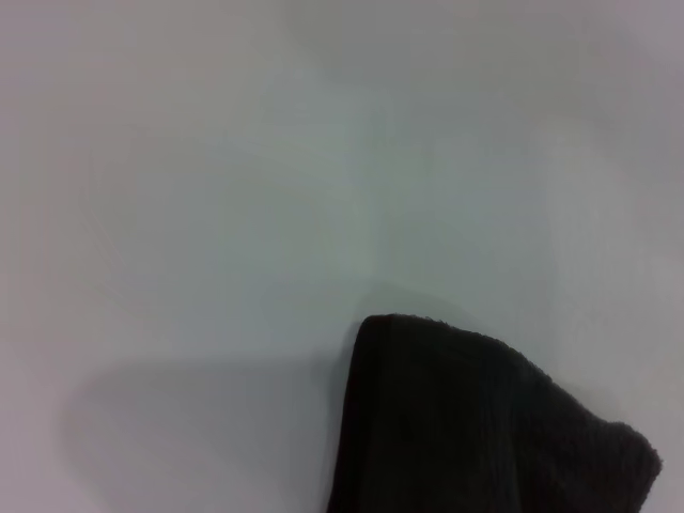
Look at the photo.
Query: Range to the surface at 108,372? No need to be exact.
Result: The camera is 8 in from the surface at 108,372.
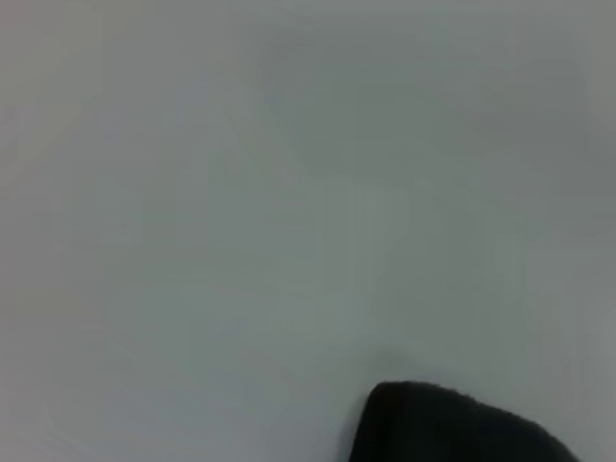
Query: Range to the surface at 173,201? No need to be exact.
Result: The camera is 12 in from the surface at 173,201.
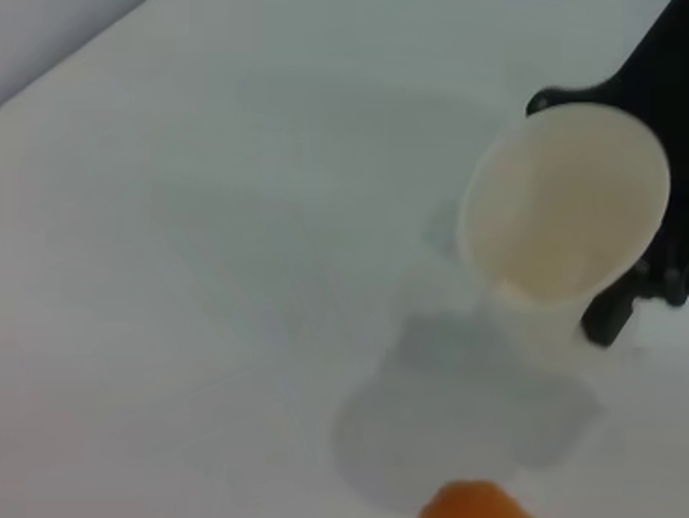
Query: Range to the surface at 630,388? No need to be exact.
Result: The camera is 19 in from the surface at 630,388.
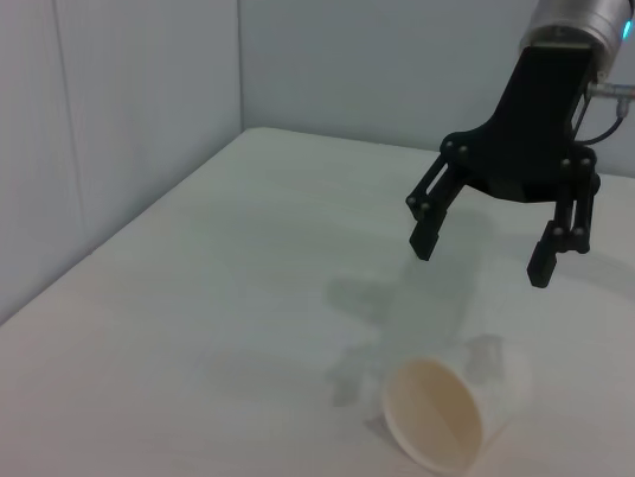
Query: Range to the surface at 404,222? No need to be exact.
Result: The camera is 29 in from the surface at 404,222.
